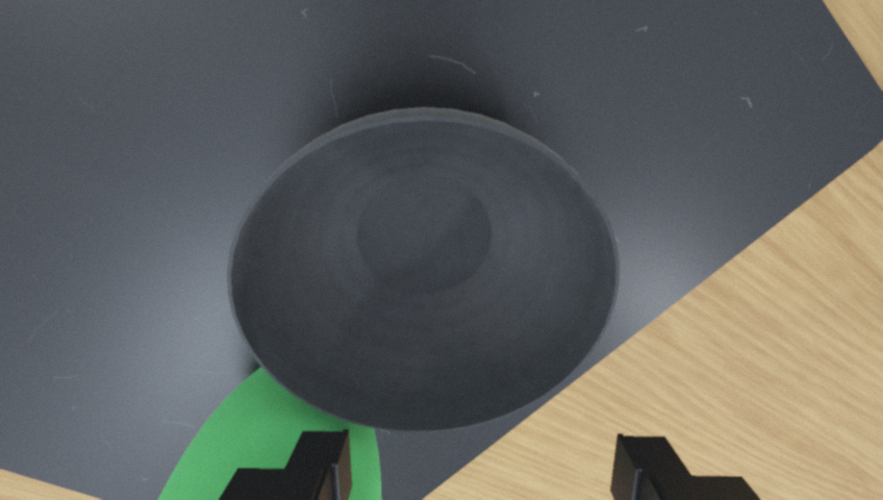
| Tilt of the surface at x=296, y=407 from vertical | 9° |
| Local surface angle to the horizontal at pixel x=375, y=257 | 0° |
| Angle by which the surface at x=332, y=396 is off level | 84° |
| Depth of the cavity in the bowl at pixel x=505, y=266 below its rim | 4.4 cm |
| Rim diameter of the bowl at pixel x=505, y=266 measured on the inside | 11.7 cm |
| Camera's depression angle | 59° |
